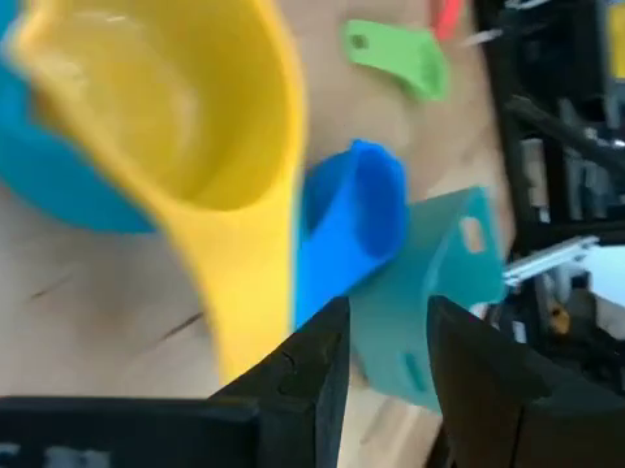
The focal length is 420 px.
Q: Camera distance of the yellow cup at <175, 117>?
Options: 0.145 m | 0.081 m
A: 0.145 m
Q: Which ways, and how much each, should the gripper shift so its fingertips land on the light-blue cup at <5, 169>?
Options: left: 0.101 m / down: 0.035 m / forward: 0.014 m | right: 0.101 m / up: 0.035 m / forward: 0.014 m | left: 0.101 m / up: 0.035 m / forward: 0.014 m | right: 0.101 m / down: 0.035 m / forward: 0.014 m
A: left: 0.101 m / up: 0.035 m / forward: 0.014 m
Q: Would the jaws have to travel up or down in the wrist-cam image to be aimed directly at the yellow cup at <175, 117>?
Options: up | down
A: up
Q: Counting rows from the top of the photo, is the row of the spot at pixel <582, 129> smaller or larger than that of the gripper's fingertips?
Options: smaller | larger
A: smaller
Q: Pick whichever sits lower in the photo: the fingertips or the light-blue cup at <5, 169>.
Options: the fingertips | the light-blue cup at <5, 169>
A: the fingertips
